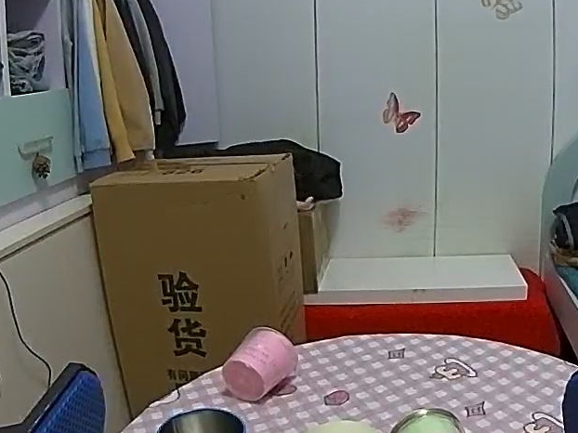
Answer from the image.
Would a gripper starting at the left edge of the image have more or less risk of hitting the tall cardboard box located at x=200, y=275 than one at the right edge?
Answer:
more
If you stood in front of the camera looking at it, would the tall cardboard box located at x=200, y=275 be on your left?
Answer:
no
